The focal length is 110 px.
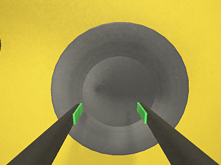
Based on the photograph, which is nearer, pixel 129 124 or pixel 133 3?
pixel 133 3

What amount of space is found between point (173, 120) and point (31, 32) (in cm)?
31.4

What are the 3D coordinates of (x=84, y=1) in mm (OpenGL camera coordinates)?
(-45, 141, -188)

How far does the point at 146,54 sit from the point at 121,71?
0.055 meters

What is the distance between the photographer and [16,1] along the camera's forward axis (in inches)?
7.32

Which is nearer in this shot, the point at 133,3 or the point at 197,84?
the point at 133,3

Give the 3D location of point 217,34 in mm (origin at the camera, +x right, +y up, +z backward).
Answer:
(197, 88, -202)

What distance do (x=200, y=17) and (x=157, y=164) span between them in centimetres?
31.3

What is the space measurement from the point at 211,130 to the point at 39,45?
393 mm

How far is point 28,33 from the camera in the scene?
0.638 ft

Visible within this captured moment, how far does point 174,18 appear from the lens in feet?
0.642

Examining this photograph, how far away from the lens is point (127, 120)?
0.729 ft

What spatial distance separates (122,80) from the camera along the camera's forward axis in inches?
8.19

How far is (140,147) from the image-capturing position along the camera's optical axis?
0.709ft

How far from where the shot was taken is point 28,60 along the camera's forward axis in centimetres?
20.2

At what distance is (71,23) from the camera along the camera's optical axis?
19.3 cm

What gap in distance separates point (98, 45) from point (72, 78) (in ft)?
0.252

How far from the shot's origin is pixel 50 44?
0.198 meters

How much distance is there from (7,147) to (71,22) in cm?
30.1

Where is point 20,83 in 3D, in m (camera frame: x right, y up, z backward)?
(-0.178, -0.002, -0.209)
